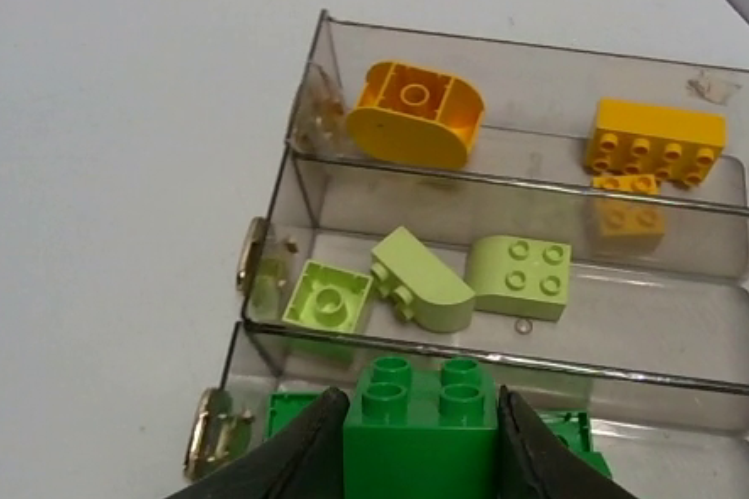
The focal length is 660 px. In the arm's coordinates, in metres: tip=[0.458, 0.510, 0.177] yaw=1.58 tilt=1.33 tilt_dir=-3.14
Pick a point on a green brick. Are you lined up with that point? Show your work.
Green brick: at (420, 432)
Spot straight below the gripper: (423, 406)
Gap right in the image ≈ -0.001 m
Gap up in the image ≈ -0.011 m
Image right, in the arm's axes = (cos(yaw), sin(yaw)) = (cos(1.58), sin(1.58)) = (-0.009, 1.000)
Image up, in the arm's axes = (-sin(yaw), cos(yaw)) = (-1.000, -0.009)
Move = gap right × image right + gap up × image up = -0.001 × (-0.009, 1.000) + (-0.011) × (-1.000, -0.009) = (0.011, -0.001) m
Goal = tip + move = (0.458, 0.510) + (0.011, -0.001) = (0.469, 0.509) m
Length of the move = √(0.011² + (-0.001)²) = 0.011 m
Lined up (within 0.02 m)? 0.011 < 0.02, so yes
